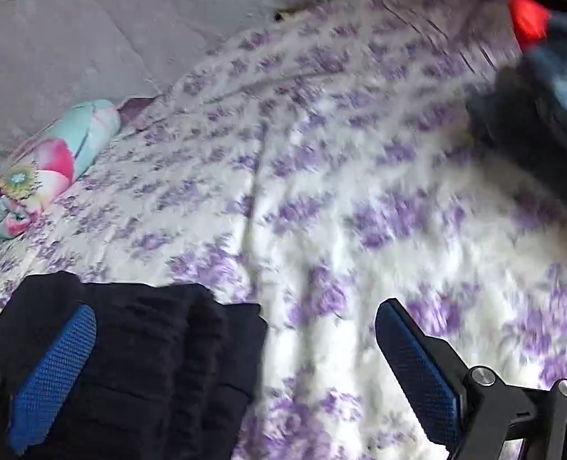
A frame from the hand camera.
What's the distance from my viewpoint to the spot at 202,120?

0.637 meters.

Which is nearer to us in this shot, the spot at 394,34 or the spot at 109,111?

The spot at 394,34.

Camera distance of the spot at 281,68?

0.598 meters.

closer one? the spot at 105,80 / the spot at 403,241

The spot at 403,241.

I want to know how far the spot at 478,237 is from the camera.

0.206 meters.

Could you tell me how far apart the spot at 394,34 and the spot at 202,120 really are?

0.402 meters.

how far between the spot at 478,237 and the spot at 109,111

0.859 meters.

